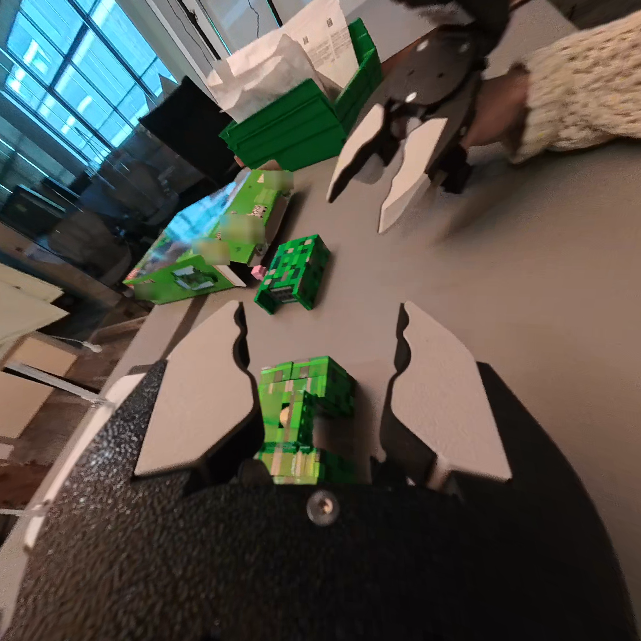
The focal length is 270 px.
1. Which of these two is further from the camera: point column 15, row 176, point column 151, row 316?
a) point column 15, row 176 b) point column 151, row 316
a
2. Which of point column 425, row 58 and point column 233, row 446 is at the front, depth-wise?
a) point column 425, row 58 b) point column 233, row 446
b
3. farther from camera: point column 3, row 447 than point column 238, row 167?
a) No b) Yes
b
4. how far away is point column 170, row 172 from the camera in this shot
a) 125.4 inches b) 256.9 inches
a
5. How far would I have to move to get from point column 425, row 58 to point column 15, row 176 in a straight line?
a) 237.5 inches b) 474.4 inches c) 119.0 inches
a
